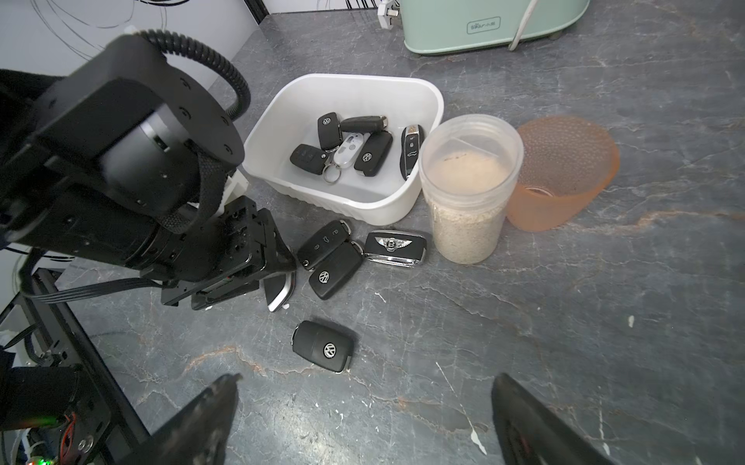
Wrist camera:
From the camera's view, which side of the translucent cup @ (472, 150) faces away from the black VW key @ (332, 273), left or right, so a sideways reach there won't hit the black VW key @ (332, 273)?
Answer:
right
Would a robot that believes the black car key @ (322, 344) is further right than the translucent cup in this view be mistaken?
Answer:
yes
